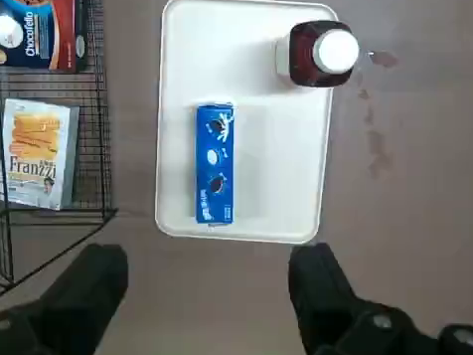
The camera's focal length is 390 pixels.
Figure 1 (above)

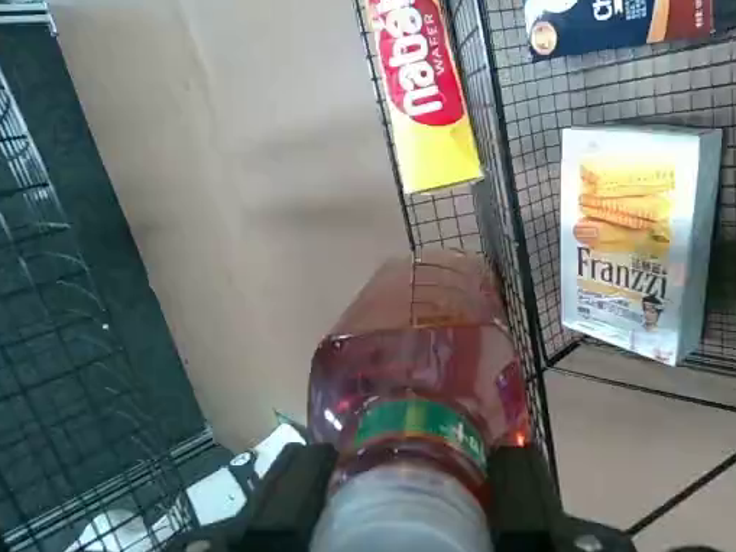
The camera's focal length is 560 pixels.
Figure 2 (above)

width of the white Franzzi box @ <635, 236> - 10.4 centimeters
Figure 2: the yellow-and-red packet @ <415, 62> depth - 23.1 centimeters
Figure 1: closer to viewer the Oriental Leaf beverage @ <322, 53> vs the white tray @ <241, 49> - the Oriental Leaf beverage
